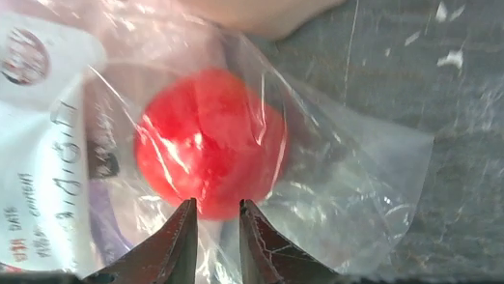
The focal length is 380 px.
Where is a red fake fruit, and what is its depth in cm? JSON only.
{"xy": [210, 145], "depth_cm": 16.7}
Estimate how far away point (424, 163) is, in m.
0.190
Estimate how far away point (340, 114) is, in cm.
21.2
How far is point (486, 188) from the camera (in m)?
0.176
